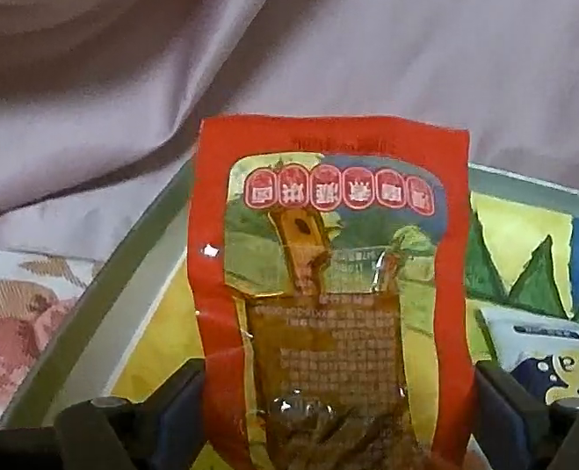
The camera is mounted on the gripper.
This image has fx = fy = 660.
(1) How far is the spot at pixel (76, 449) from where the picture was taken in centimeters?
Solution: Around 8.5 centimetres.
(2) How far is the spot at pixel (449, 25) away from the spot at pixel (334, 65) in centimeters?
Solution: 7.2 centimetres
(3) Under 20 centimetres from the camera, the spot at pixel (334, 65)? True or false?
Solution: False
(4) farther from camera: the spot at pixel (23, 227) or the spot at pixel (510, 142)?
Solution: The spot at pixel (510, 142), it's more distant.
